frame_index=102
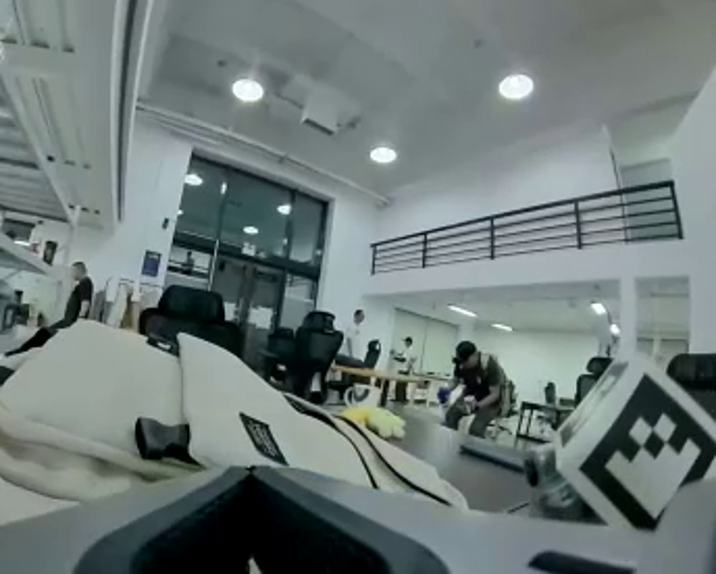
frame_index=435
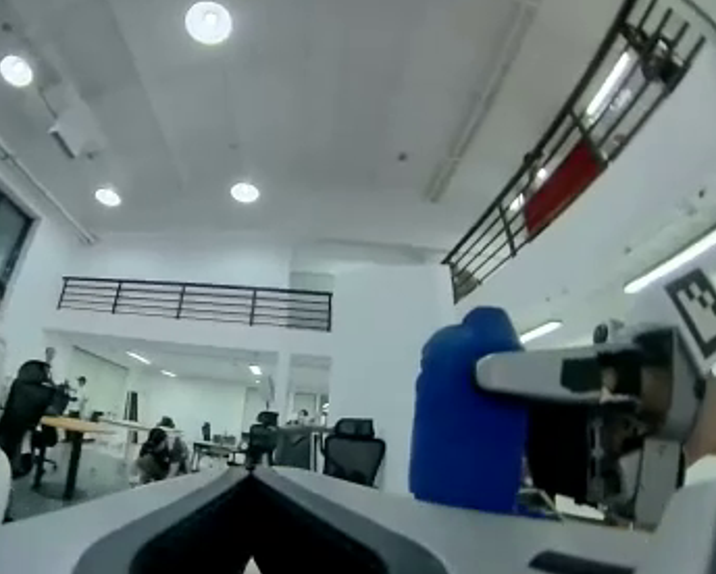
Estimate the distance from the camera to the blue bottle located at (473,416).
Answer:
Roughly 20 centimetres.
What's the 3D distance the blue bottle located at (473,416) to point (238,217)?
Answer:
Roughly 718 centimetres.
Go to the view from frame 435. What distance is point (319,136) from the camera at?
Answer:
Roughly 551 centimetres.
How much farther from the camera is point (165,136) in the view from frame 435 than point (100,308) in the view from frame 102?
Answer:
77 centimetres.
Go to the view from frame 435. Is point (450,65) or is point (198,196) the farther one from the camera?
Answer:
Point (198,196).
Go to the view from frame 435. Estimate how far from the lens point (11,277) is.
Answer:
Roughly 344 centimetres.
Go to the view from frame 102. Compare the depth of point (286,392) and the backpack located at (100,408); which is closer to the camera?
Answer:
The backpack located at (100,408).
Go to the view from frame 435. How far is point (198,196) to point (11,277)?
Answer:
Roughly 426 centimetres.
